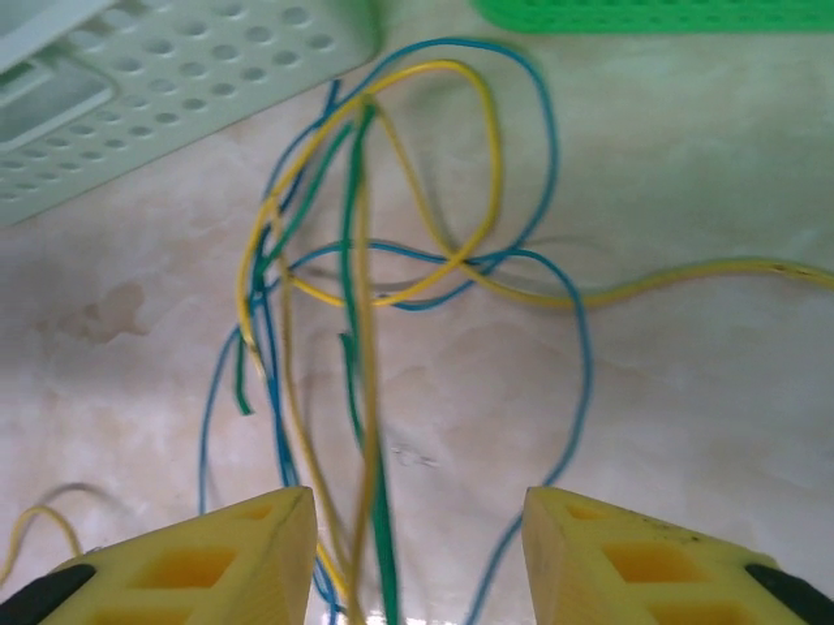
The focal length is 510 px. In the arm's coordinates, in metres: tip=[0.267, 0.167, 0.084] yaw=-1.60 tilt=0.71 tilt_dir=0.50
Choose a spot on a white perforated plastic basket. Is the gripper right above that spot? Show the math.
White perforated plastic basket: at (134, 78)
Spot straight below the gripper: (514, 461)
Offset right in the image ≈ -0.118 m
Offset up in the image ≈ 0.132 m
Image right, in the arm's axes = (cos(yaw), sin(yaw)) = (cos(-1.60), sin(-1.60)) = (-0.029, -1.000)
Image up, in the arm's axes = (-sin(yaw), cos(yaw)) = (1.000, -0.029)
Move = offset right * image right + offset up * image up = -0.118 * (-0.029, -1.000) + 0.132 * (1.000, -0.029) = (0.135, 0.114) m
New position = tip + move = (0.267, 0.167) + (0.135, 0.114) = (0.402, 0.281) m
Distance to move = sqrt(0.135^2 + 0.114^2) = 0.177 m
Lined up (within 0.02 m)? 0.177 >= 0.02, so no
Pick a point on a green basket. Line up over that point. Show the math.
Green basket: at (618, 20)
Spot straight below the gripper: (514, 461)
Offset right in the image ≈ 0.040 m
Offset up in the image ≈ 0.136 m
Image right, in the arm's axes = (cos(yaw), sin(yaw)) = (cos(-1.60), sin(-1.60)) = (-0.029, -1.000)
Image up, in the arm's axes = (-sin(yaw), cos(yaw)) = (1.000, -0.029)
Move = offset right * image right + offset up * image up = 0.040 * (-0.029, -1.000) + 0.136 * (1.000, -0.029) = (0.135, -0.044) m
New position = tip + move = (0.267, 0.167) + (0.135, -0.044) = (0.402, 0.123) m
Distance to move = sqrt(0.135^2 + (-0.044)^2) = 0.142 m
Lined up before the move (within 0.02 m)? 0.142 >= 0.02, so no
